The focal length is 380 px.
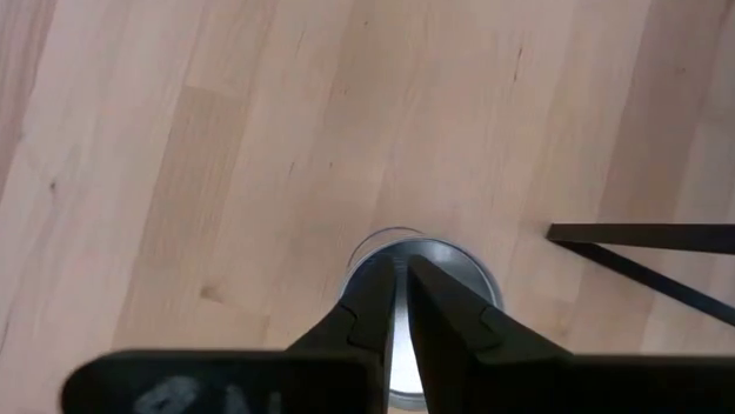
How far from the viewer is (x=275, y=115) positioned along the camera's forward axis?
0.245 metres

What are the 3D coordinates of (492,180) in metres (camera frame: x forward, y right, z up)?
(0.247, 0.080, 0.017)

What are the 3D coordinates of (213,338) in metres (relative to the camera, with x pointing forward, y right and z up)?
(0.244, -0.099, -0.084)

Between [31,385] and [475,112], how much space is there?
1.103ft

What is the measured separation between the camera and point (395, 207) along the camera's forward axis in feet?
0.808

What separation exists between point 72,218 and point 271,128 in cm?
14.1

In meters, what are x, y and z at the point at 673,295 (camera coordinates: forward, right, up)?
(0.248, 0.199, -0.058)

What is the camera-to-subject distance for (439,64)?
0.246 meters

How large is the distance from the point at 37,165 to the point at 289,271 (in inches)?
7.00

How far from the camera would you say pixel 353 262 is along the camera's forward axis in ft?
0.807

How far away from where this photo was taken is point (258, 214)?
0.804ft

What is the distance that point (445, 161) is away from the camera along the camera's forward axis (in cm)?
24.7

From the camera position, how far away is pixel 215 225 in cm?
24.5

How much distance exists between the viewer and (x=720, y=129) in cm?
24.8

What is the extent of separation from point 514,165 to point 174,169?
0.219 meters

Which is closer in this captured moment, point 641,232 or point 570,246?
point 641,232

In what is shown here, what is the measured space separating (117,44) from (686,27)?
371 millimetres

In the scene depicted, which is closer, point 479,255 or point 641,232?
point 641,232

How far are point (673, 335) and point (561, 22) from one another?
216 millimetres

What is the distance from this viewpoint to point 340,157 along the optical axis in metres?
0.246
